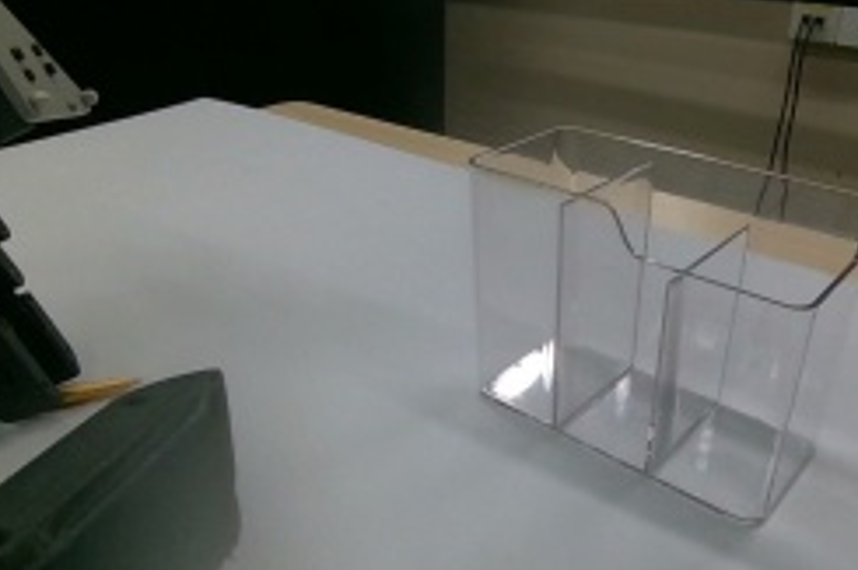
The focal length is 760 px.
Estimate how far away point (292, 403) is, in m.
0.32
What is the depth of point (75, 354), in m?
0.32
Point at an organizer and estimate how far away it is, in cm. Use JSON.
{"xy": [660, 222], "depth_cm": 29.6}
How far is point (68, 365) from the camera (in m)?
0.32
